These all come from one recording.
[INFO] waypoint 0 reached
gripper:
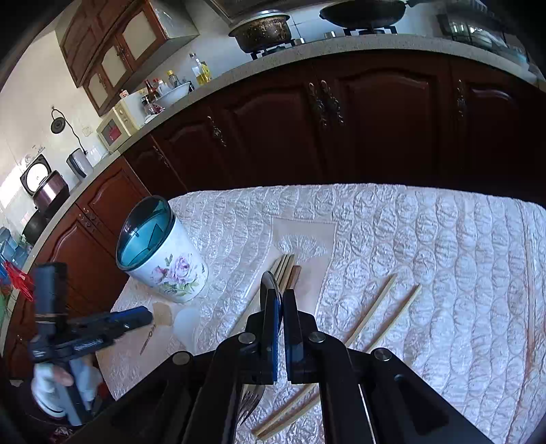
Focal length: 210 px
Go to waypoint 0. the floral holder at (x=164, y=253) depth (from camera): 24.4 cm
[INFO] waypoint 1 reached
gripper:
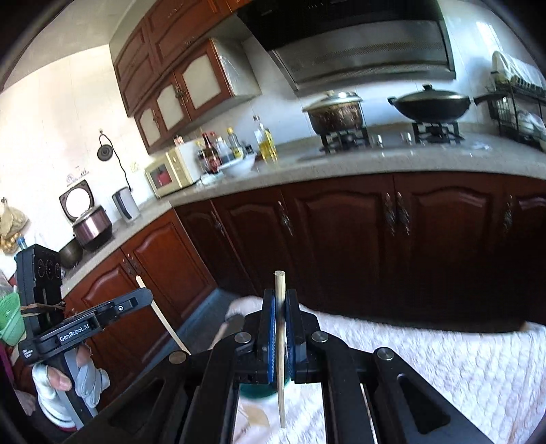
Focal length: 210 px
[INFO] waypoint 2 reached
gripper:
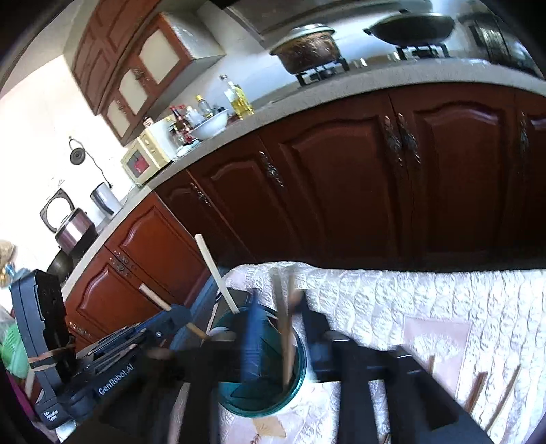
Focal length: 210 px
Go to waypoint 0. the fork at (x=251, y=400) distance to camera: 18.1 cm
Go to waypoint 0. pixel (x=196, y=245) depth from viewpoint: 38.5 cm
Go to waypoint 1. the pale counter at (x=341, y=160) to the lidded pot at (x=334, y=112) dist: 23.8 cm
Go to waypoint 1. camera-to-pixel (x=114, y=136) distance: 117.5 cm
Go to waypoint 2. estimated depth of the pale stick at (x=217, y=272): 21.2 cm
